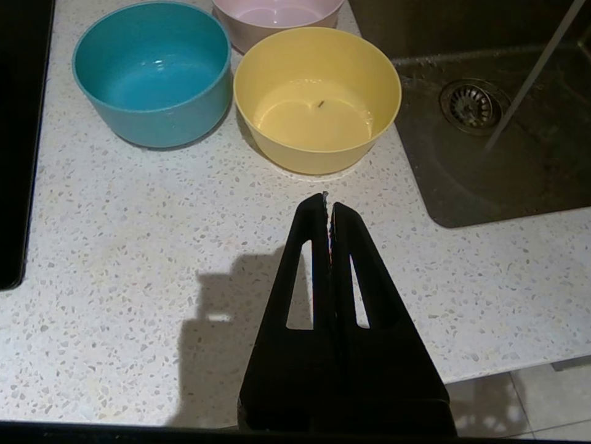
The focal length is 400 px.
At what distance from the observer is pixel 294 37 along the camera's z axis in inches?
12.86

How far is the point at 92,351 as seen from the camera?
0.816ft

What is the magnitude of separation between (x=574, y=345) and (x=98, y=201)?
34.7 centimetres

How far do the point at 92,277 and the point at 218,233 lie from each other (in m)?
0.091

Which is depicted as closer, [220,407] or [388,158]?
[220,407]

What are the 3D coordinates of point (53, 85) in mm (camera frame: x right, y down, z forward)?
(-213, -120, 347)

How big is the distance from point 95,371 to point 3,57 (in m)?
0.295

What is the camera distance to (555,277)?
11.22 inches

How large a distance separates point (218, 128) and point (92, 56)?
0.109 meters

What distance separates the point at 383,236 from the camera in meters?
0.298

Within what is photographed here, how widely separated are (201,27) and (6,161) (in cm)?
18.3

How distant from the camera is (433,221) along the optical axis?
303 millimetres

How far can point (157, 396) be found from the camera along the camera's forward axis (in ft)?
0.782

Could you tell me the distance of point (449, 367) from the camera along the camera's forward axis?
253mm

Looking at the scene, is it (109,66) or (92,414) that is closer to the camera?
(92,414)

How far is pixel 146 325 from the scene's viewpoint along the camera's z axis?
258mm

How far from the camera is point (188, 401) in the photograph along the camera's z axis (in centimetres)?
23.8

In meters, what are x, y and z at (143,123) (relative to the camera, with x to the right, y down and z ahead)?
(-0.106, -0.069, 0.278)

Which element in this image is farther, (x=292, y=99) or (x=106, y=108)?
(x=292, y=99)

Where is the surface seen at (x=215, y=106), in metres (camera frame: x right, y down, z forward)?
(-0.060, -0.085, 0.300)

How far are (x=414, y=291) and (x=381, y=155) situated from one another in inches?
4.48
